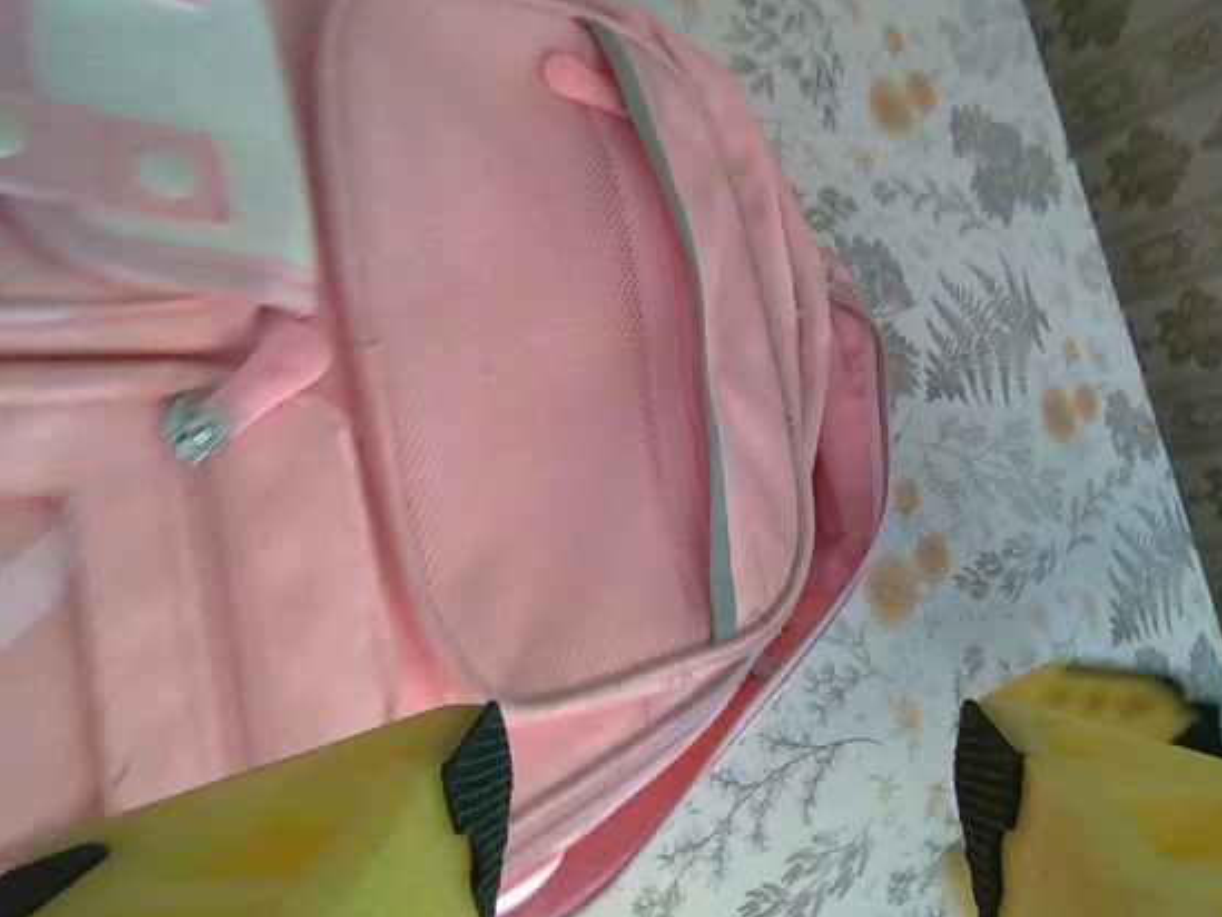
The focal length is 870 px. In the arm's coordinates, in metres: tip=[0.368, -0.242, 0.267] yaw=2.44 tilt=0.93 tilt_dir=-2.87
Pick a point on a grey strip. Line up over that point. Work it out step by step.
Grey strip: pixel (704, 337)
Spot straight below the gripper: (369, 706)
Offset right in the picture ≈ 0.097 m
Offset up in the picture ≈ 0.115 m
Picture right, in the arm's axes = (cos(yaw), sin(yaw)) = (cos(2.44), sin(2.44)) = (-0.764, 0.645)
Picture up, in the arm's axes = (-sin(yaw), cos(yaw)) = (-0.645, -0.764)
Move = offset right × picture right + offset up × picture up = 0.097 × (-0.764, 0.645) + 0.115 × (-0.645, -0.764) = (-0.148, -0.025) m
Goal = tip + move = (0.368, -0.242) + (-0.148, -0.025) = (0.220, -0.267) m
Length of the move = √((-0.148)² + (-0.025)²) = 0.150 m
Lined up already (within 0.02 m)? 0.150 ≥ 0.02, so no
